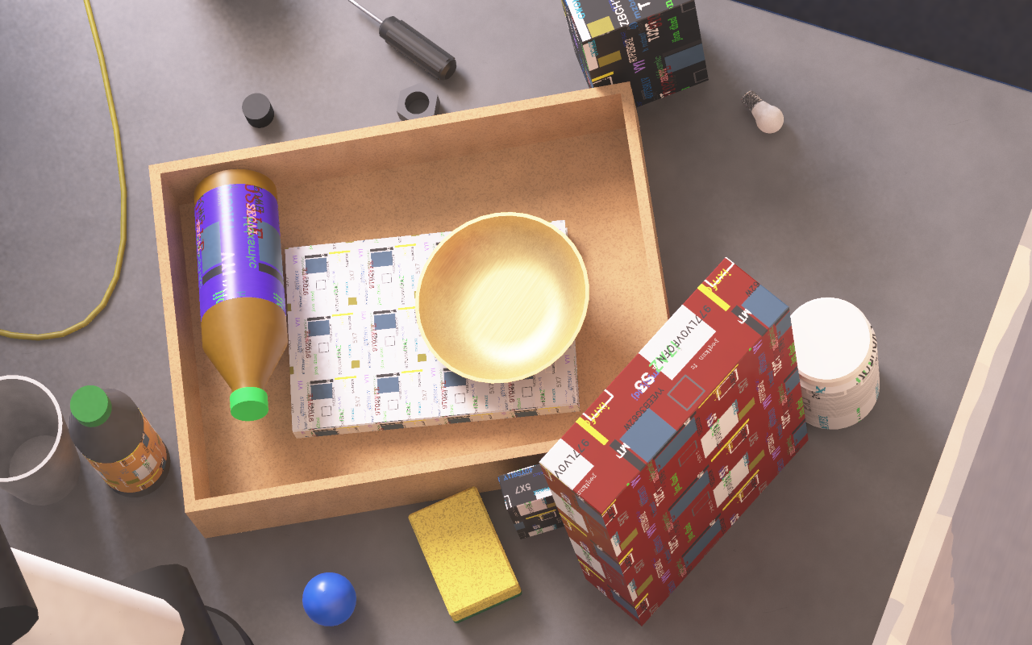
Estimate how far from the lens the nut near (414, 96) is. Give it in m.
The camera is 2.88 m from the nut near (414, 96).
Please report the distance between the lens and the cap near (258, 110). Give it in m.
Approximately 2.88 m.
Checking: how far is the cap near (258, 110) from the bottle near (118, 441)? Give it in m.
approx 0.35 m
Would the bottle near (118, 441) be more than 4.7 m from the camera in this shot? (yes/no)
no
The point at (237, 266) — depth? Give it in m.
I'd say 2.75 m.
So is the point at (461, 276) further from the camera than 1.4 m, would you say? (yes/no)
yes
Estimate how far the screwdriver near (414, 46) lies from the nut near (414, 96) in the physical scene. Give it in m.
0.04 m
So how far away from us is the point at (589, 540) in this picture? Give it in m.
The point at (589, 540) sits about 2.55 m away.
